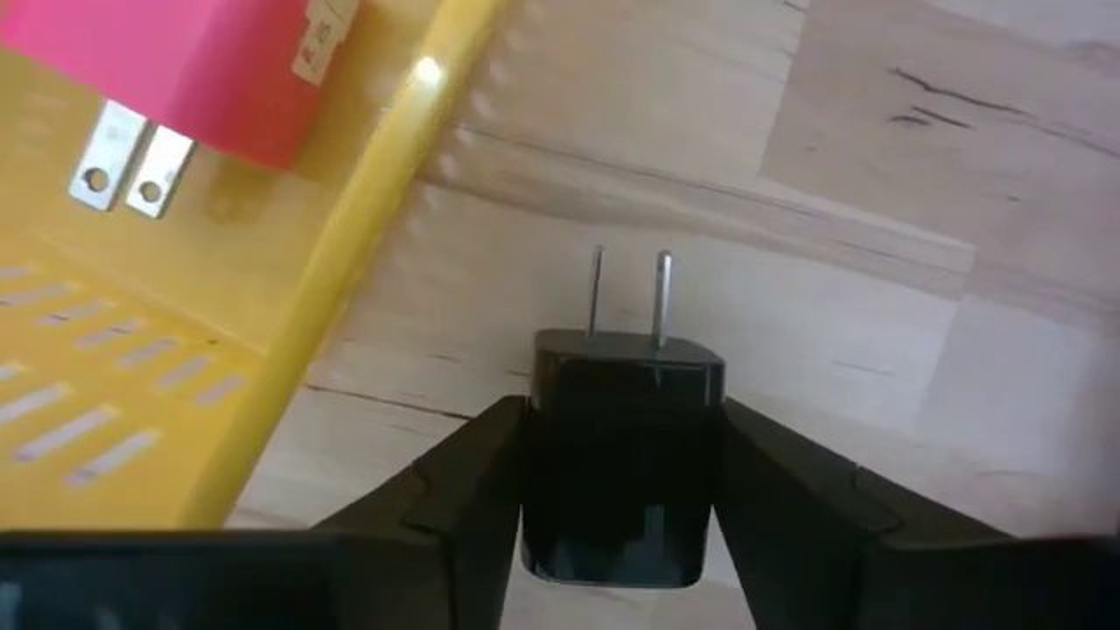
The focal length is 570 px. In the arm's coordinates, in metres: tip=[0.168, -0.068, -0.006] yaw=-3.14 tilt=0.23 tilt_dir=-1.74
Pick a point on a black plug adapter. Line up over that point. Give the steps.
Black plug adapter: pixel (622, 440)
Spot straight below the gripper: (616, 415)
Offset right in the picture ≈ -0.002 m
Offset up in the picture ≈ 0.001 m
Picture right, in the arm's axes = (cos(yaw), sin(yaw)) = (cos(-3.14), sin(-3.14)) = (-1.000, -0.002)
Picture up, in the arm's axes = (-sin(yaw), cos(yaw)) = (0.002, -1.000)
Move = offset right × picture right + offset up × picture up = -0.002 × (-1.000, -0.002) + 0.001 × (0.002, -1.000) = (0.002, -0.001) m
Goal = tip + move = (0.168, -0.068) + (0.002, -0.001) = (0.170, -0.069) m
Length of the move = √(0.002² + (-0.001)²) = 0.002 m
Lined up to begin with (within 0.02 m)? 0.002 < 0.02, so yes
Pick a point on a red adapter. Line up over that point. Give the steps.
Red adapter: pixel (230, 53)
Spot straight below the gripper: (616, 415)
Offset right in the picture ≈ -0.059 m
Offset up in the picture ≈ 0.059 m
Picture right, in the arm's axes = (cos(yaw), sin(yaw)) = (cos(-3.14), sin(-3.14)) = (-1.000, -0.002)
Picture up, in the arm's axes = (-sin(yaw), cos(yaw)) = (0.002, -1.000)
Move = offset right × picture right + offset up × picture up = -0.059 × (-1.000, -0.002) + 0.059 × (0.002, -1.000) = (0.059, -0.059) m
Goal = tip + move = (0.168, -0.068) + (0.059, -0.059) = (0.227, -0.127) m
Length of the move = √(0.059² + (-0.059)²) = 0.083 m
Lined up to begin with (within 0.02 m)? 0.083 ≥ 0.02, so no
